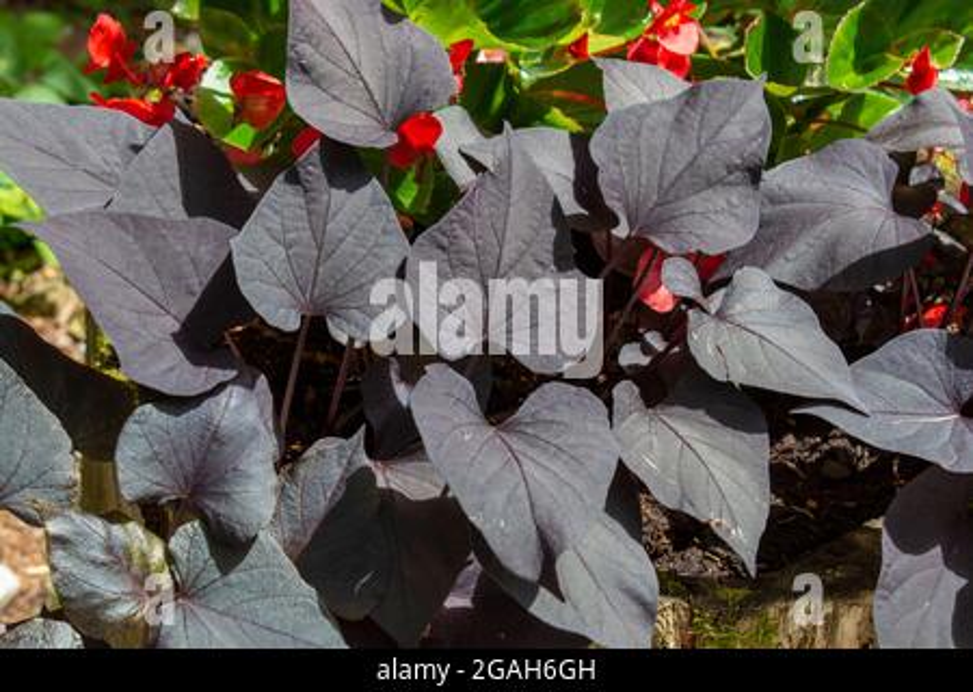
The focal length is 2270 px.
how wide the plant stem at (295, 373) is, in cm?
0.3 cm
Need depth of the heart-shaped leaf at (502, 260) from the camera. Use cm.
97.1 cm
How much is the distance from the heart-shaped leaf at (502, 260) to the plant stem at (295, 373), in cm?
11.3 cm
How much length does the cluster of red blossoms at (171, 81) have, in cm?
9.8 cm
